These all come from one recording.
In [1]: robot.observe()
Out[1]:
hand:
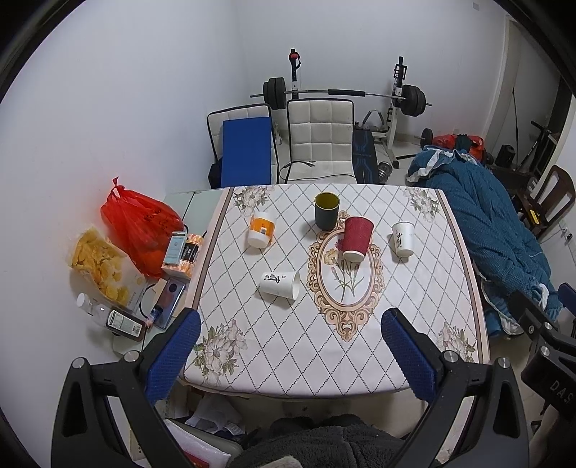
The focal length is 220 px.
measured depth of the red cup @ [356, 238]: 56.4 cm.
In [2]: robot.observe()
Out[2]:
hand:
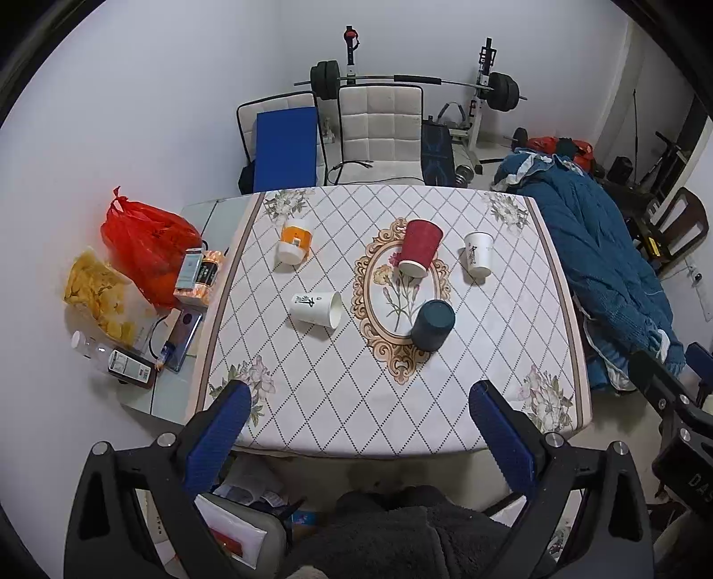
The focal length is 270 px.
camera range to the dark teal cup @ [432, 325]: 42.8 cm.
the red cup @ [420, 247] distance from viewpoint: 54.3 cm.
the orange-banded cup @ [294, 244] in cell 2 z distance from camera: 57.4 cm.
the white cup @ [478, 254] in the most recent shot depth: 54.3 cm.
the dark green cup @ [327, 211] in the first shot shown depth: 58.4 cm.
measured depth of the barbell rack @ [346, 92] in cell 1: 156.3 cm.
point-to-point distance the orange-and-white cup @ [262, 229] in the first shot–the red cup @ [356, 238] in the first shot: 25.8 cm.
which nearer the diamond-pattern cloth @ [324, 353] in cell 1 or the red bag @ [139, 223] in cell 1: The diamond-pattern cloth.
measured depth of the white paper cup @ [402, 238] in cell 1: 56.2 cm.
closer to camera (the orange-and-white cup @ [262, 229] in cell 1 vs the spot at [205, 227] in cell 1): The orange-and-white cup @ [262, 229] in cell 1.
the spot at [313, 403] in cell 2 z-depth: 47.8 cm.
